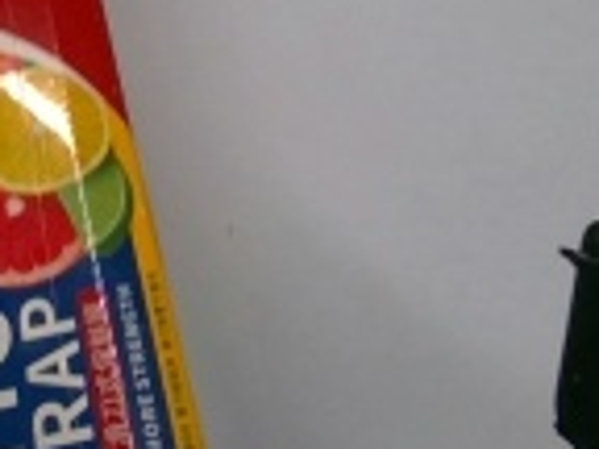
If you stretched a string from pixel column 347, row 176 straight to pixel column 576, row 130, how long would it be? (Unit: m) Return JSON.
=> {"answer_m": 0.064}
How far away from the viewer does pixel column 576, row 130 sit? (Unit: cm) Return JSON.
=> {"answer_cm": 26.6}
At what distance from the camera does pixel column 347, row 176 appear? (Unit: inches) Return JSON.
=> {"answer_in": 9.8}
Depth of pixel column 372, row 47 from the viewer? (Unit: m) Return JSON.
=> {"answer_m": 0.274}
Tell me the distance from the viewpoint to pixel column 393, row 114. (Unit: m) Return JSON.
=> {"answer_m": 0.262}
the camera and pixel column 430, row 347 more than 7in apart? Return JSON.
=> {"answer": true}
